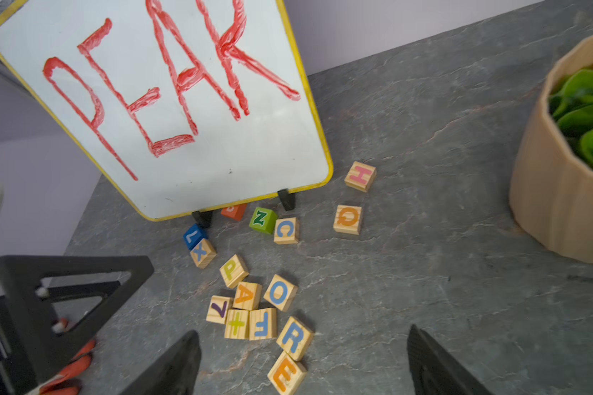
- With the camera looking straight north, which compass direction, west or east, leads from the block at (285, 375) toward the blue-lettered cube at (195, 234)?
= west
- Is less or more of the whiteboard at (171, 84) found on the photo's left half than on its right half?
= more
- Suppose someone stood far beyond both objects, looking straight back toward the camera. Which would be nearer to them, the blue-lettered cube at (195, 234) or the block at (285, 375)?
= the blue-lettered cube
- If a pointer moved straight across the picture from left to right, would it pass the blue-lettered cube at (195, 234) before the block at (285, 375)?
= yes
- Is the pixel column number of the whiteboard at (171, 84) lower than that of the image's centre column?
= yes
